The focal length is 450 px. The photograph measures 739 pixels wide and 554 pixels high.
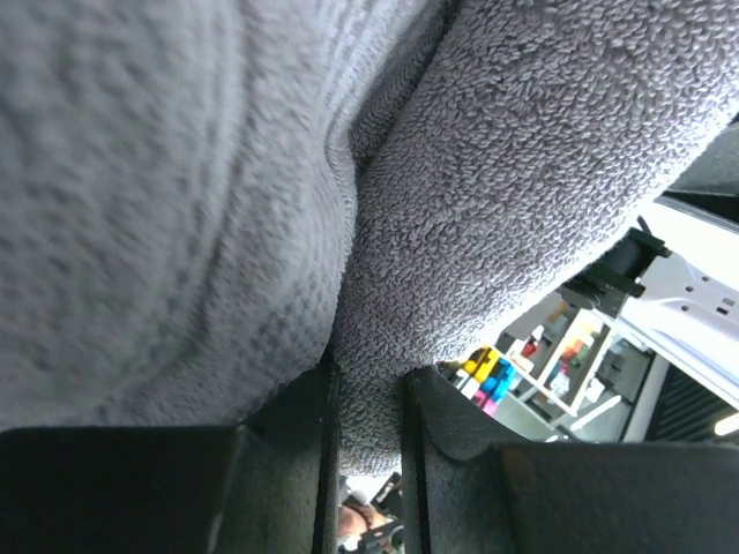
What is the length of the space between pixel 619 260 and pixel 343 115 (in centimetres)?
41.3

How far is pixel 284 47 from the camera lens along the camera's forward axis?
0.067 metres

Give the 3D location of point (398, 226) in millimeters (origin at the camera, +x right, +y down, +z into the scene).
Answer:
(5, -12, 104)

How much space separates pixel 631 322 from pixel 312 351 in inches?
17.09

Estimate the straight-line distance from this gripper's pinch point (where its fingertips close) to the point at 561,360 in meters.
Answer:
4.416

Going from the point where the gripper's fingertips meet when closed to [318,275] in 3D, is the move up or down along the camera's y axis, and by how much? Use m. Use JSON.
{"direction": "up", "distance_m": 0.021}

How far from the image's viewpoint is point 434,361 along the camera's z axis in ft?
0.373

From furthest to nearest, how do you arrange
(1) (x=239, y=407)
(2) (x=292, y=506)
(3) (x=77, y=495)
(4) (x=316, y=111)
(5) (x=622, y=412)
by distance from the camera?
1. (5) (x=622, y=412)
2. (1) (x=239, y=407)
3. (4) (x=316, y=111)
4. (2) (x=292, y=506)
5. (3) (x=77, y=495)

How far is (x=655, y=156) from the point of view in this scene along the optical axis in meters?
0.092

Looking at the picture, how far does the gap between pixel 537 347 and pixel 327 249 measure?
4.480 meters

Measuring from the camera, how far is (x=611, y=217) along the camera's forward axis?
0.098 metres

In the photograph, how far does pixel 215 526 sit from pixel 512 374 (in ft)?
14.535

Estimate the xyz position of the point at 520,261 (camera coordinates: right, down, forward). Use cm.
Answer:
(3.2, -0.4, 10.1)

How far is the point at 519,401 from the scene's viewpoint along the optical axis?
13.659 ft

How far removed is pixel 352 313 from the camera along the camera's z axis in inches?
4.43

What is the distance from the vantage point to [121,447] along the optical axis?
0.033 metres

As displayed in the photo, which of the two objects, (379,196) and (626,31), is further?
(379,196)

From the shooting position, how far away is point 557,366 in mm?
4148

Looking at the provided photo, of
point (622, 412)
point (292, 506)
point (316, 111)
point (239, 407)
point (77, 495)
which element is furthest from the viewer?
point (622, 412)

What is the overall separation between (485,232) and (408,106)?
3.4 centimetres

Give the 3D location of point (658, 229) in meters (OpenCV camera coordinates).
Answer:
(0.269, -0.049, 0.427)

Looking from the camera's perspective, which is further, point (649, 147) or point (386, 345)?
point (386, 345)

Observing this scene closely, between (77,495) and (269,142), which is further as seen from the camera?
(269,142)

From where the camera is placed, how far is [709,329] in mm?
381

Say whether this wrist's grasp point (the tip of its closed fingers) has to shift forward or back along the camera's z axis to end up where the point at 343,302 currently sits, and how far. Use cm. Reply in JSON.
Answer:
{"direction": "back", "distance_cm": 3.6}

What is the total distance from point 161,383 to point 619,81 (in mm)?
104

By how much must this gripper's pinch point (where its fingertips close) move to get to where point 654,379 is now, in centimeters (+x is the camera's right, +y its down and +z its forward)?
(266.2, 93.0, 413.8)
